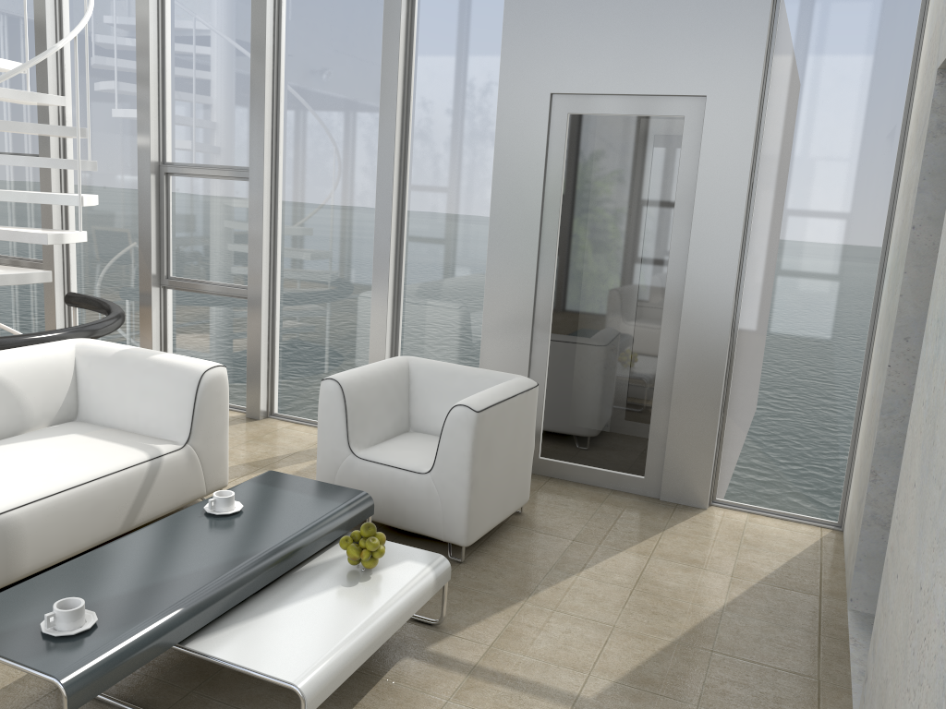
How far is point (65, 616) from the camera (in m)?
2.085
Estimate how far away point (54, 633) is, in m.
2.115
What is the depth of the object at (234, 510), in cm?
292.6
